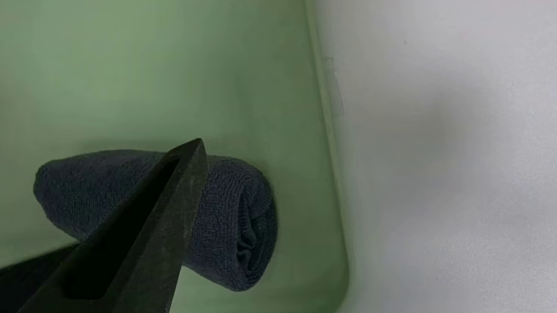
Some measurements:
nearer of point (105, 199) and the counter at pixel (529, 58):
the counter at pixel (529, 58)
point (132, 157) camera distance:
251 millimeters
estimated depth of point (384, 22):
239 millimeters
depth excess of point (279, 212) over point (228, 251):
42 millimeters
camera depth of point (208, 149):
278 millimeters
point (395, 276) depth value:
239 millimeters
